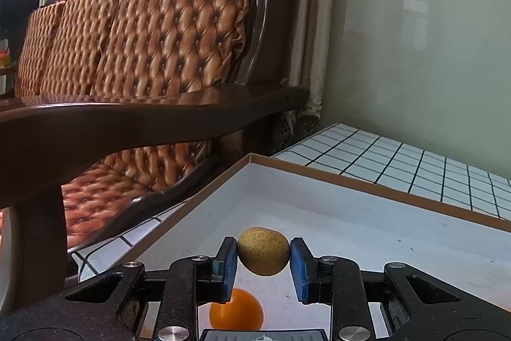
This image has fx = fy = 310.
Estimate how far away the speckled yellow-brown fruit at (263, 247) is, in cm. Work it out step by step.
Real size ≈ 2.2 cm
Edges: (260, 275), (266, 228)
Apparent size = sqrt((266 - 260)^2 + (275 - 228)^2) = 47 px
Distance = focal length * real size / apparent size = 310 * 2.2 / 47 = 14.5 cm
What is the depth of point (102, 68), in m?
0.737
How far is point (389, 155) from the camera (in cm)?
50.2
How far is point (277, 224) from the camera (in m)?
0.283
